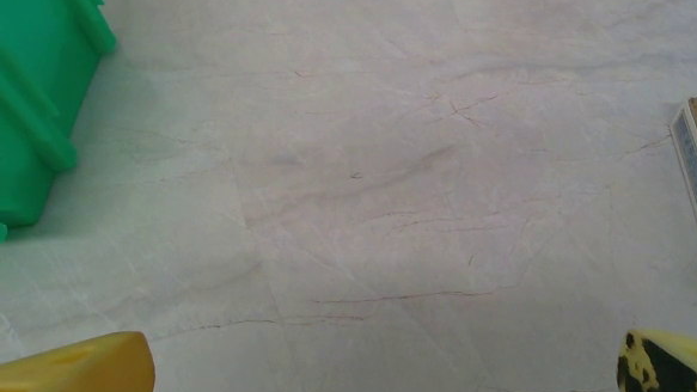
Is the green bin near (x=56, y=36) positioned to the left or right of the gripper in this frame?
left

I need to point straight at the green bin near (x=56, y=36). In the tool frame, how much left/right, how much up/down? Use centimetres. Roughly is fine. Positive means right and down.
[-16, -3]

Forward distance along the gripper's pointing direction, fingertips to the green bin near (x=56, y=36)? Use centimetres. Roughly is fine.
17

